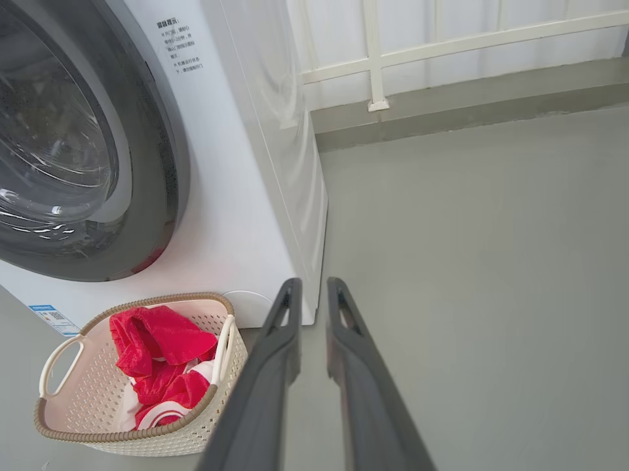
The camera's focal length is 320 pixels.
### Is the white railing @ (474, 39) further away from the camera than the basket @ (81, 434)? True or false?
true

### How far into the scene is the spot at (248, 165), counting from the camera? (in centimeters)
38.1 cm.

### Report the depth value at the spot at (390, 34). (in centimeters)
Roughly 105.3 cm.

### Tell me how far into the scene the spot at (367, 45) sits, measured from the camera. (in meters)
The depth is 1.039 m.

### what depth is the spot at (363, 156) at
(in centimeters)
Estimated at 104.1 cm.

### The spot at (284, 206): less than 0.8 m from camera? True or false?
true

